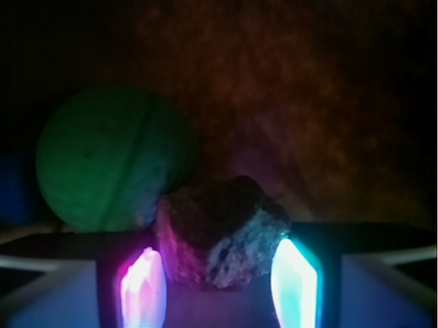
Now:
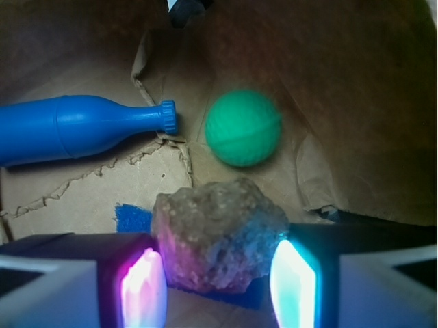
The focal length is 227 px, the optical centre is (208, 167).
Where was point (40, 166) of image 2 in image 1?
out of view
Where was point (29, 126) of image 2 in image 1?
out of view
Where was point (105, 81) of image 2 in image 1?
out of view
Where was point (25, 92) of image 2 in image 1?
out of view
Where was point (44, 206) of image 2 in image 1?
out of view
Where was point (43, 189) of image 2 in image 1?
out of view
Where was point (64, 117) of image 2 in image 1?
out of view
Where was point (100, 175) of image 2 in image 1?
out of view
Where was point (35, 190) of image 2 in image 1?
out of view
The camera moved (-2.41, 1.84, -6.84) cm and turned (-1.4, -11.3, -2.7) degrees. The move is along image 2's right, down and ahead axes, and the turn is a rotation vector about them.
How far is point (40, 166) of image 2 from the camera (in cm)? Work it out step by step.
In image 1: out of view, so can't triangulate
Depth ≈ 12.7 cm
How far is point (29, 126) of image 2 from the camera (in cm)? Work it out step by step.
In image 1: out of view, so can't triangulate
Depth ≈ 10.9 cm
